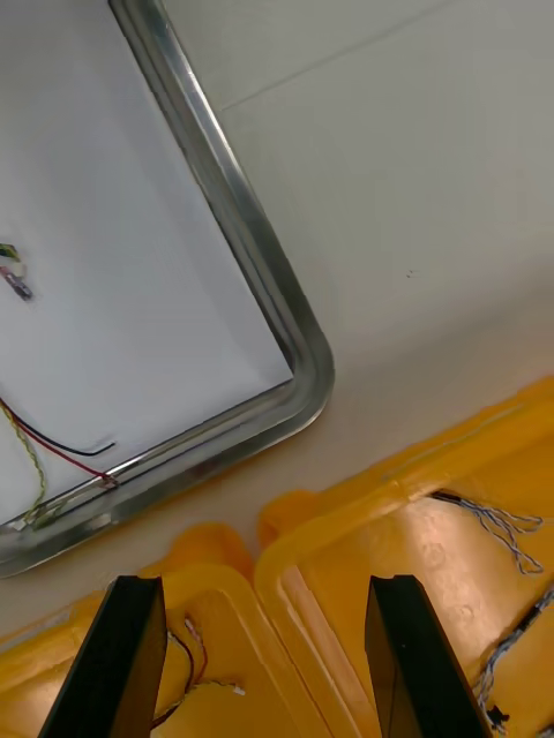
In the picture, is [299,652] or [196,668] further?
[196,668]

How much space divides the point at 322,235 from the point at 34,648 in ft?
0.928

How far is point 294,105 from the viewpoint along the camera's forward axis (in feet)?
0.910

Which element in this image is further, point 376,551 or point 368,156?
point 376,551

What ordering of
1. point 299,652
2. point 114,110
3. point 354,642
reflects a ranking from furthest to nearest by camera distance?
point 354,642, point 114,110, point 299,652

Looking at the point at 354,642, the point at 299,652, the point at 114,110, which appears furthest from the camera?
the point at 354,642

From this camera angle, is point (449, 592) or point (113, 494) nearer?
point (113, 494)

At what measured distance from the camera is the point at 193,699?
0.310 m

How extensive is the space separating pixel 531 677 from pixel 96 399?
1.199 ft

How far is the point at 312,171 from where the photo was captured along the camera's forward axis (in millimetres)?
283

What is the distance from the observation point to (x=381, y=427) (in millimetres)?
303

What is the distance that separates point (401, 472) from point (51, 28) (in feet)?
1.045

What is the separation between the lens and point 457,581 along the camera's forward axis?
0.316m

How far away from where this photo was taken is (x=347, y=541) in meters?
0.308

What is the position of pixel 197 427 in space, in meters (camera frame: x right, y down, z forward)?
(-0.044, 0.037, 0.290)

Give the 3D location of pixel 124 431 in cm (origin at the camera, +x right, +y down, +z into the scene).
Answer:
(-9.1, 4.0, 28.8)

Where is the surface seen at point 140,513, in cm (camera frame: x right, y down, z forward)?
(-7.5, 8.6, 26.8)

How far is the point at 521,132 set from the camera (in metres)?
0.289

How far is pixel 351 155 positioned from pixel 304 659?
296 mm

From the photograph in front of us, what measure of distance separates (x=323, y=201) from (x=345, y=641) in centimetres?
29.8

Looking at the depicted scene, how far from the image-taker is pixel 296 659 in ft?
0.803

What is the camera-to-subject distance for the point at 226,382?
0.290 m

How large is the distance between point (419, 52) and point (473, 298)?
157 mm
